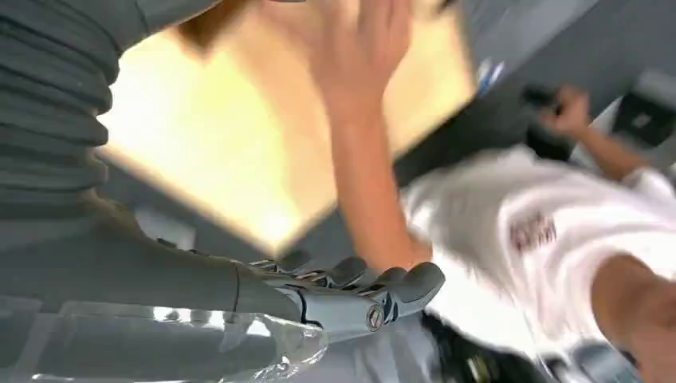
Can you tell me whether the spot at pixel (197, 243) or the spot at pixel (140, 206) is closer to the camera? Format: JSON
Answer: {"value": "spot at pixel (140, 206)"}
how far the spot at pixel (197, 243) from the spot at pixel (140, 206)
Give it in m. Round it. Format: JSON
Answer: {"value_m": 0.3}
